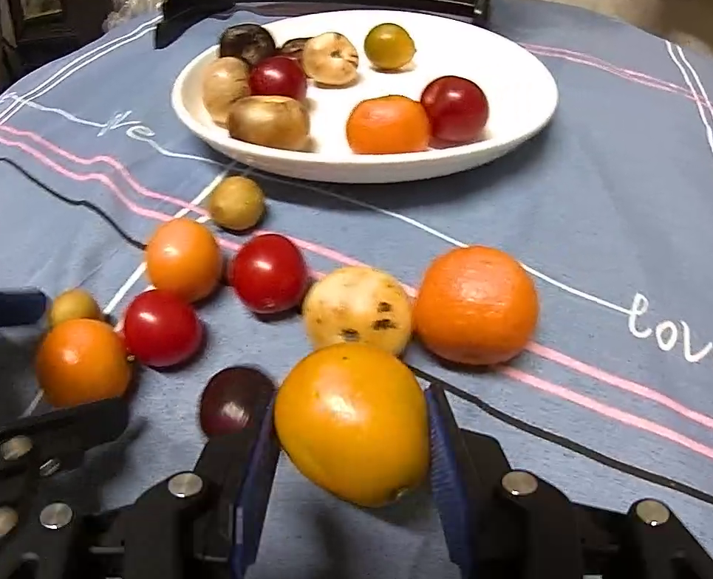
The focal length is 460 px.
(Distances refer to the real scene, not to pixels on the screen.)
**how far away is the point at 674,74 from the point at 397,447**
Around 456 millimeters.

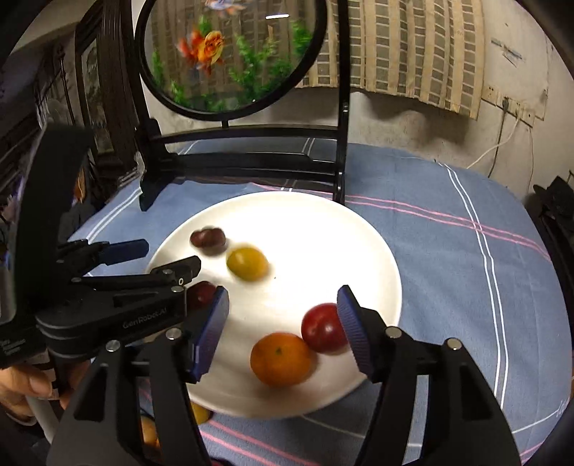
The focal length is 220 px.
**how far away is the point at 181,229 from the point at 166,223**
Around 75 millimeters.

